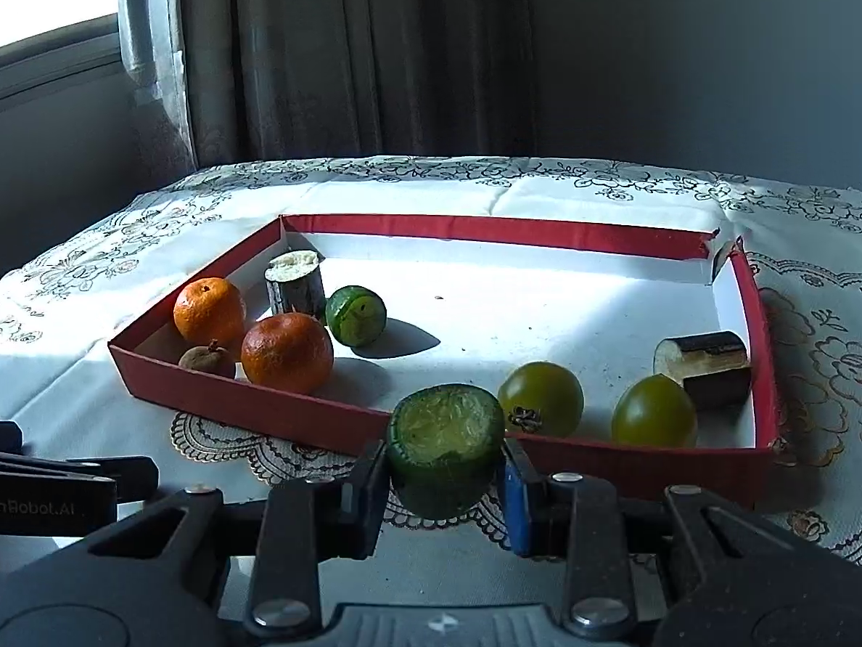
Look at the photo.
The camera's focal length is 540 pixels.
(1) If a second camera were placed far out along the first camera's view direction, facing back at it, which object would it see as closer, the cut green fruit @ (445, 434) or the small brown fruit @ (211, 359)? Format: JSON
Solution: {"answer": "the small brown fruit"}
(2) Always grabbing the rightmost remaining item in view, which of the small brown fruit @ (211, 359) or the cut green fruit @ (445, 434) gets picked second? Format: JSON
Solution: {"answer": "the small brown fruit"}
(3) After the wrist spins the camera half a turn around its viewing axis, where would the cut green fruit @ (445, 434) be relative to the small brown fruit @ (211, 359): left or right? Format: JSON
Solution: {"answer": "left"}
(4) Would it be correct to say the cut green fruit @ (445, 434) sits farther from the lens than the small brown fruit @ (211, 359)? Format: JSON
Solution: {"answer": "no"}
